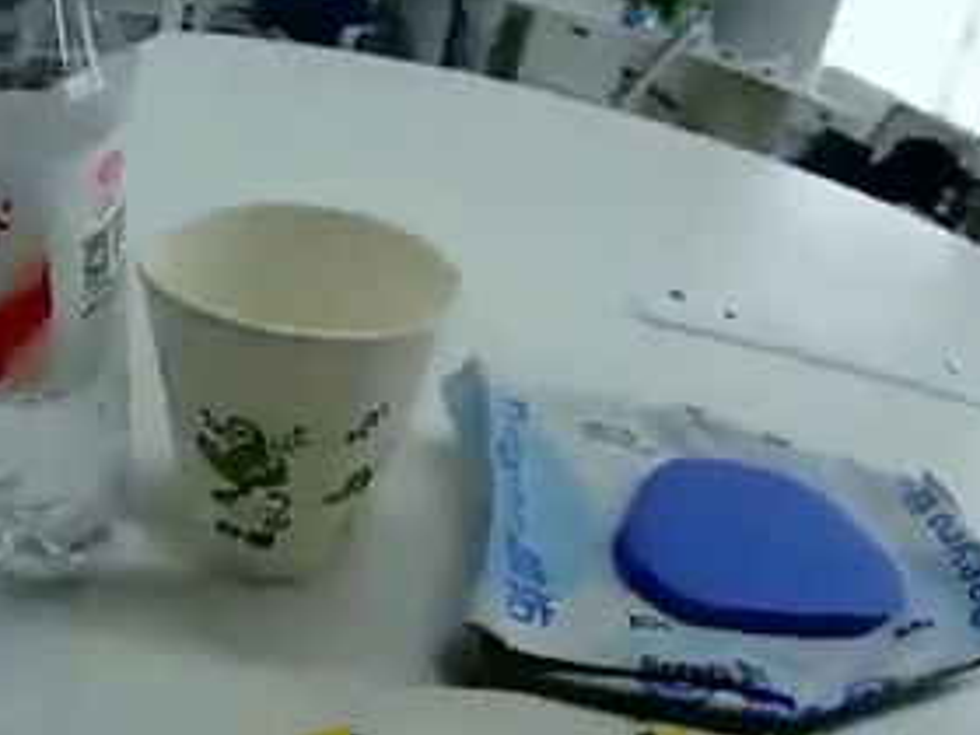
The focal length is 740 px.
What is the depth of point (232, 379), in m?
0.15
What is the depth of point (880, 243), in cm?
71.6
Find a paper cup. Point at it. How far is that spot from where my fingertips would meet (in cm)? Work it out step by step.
Where the fingertips would meet: at (461, 713), depth ≈ 12.4 cm
Paper cup: at (348, 288), depth ≈ 19.3 cm
Ahead = object depth − fingertip depth = 19.3 − 12.4 = 6.9 cm
Right of the fingertips ≈ -3.2 cm
Down from the fingertips ≈ -8.7 cm
Total distance = √(ahead² + right² + down²) = √(6.9² + (-3.2)² + (-8.7)²) = 11.6 cm
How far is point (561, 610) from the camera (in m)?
0.20
